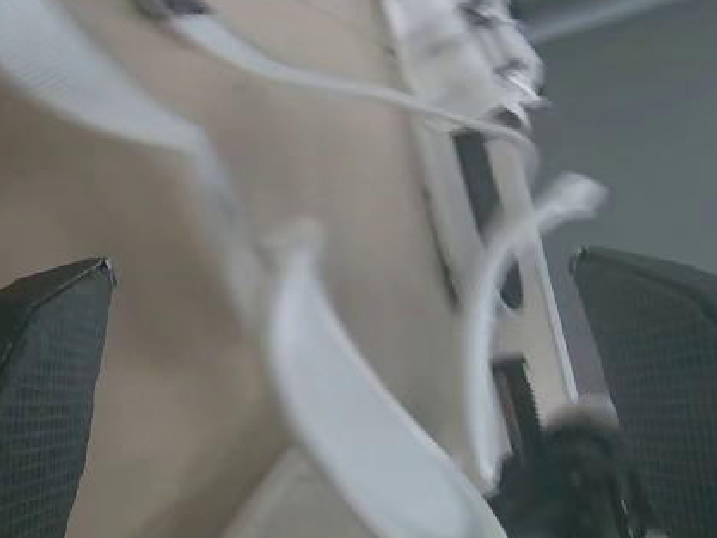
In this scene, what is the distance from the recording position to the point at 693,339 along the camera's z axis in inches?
3.08

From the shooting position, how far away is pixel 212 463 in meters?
0.166

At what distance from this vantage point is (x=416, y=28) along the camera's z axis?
40.0 cm

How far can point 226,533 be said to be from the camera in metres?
0.158

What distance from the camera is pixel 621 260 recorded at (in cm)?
9.5

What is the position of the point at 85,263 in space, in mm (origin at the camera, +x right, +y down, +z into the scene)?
(-38, -1, 92)

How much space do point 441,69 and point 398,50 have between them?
0.029 m

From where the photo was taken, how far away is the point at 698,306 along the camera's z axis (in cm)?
7.8

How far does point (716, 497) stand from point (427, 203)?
344 millimetres

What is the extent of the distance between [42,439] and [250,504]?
0.320ft

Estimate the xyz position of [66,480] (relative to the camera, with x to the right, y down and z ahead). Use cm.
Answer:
(-3.5, 2.5, 7.9)

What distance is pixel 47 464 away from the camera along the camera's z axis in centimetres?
7.3

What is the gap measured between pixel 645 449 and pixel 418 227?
0.984ft

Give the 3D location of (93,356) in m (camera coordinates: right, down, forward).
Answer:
(-0.037, 0.012, 0.092)

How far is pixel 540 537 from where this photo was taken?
0.804 ft

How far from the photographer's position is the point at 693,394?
7.8 cm
